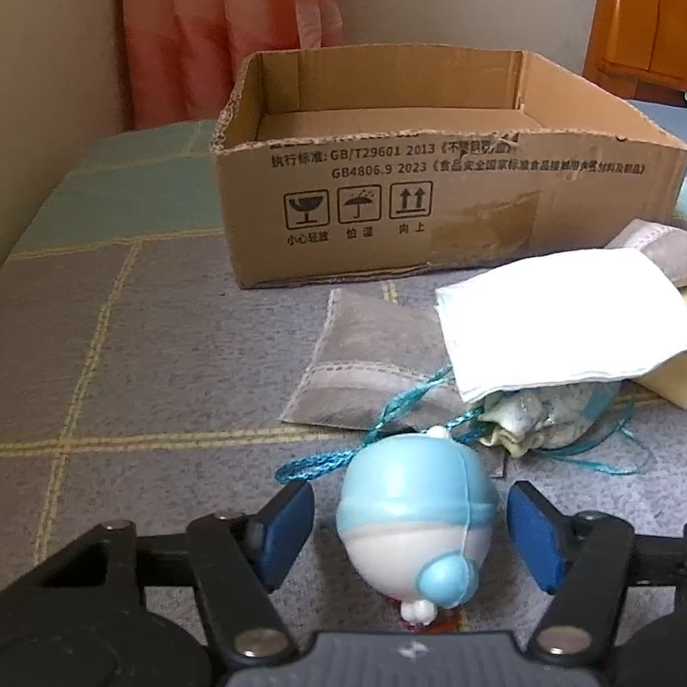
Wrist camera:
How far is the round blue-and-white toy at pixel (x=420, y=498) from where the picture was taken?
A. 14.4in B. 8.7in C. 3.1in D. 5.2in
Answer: D
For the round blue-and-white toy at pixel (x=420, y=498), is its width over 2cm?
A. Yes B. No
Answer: A
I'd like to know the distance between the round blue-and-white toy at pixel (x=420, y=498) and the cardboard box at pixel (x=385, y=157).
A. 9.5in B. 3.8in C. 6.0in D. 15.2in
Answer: C
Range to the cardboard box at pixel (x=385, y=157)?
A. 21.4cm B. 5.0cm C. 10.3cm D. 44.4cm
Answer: A
